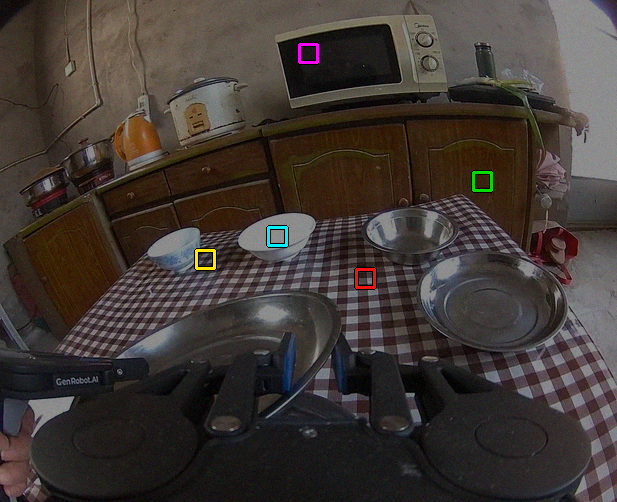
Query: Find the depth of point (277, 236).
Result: 0.603 m.
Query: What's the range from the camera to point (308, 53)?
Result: 0.652 m.
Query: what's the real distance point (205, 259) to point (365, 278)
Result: 0.377 m.
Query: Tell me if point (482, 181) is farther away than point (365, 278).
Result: Yes.
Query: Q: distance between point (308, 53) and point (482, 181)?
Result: 0.612 m.
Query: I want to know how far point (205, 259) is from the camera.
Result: 0.633 m.
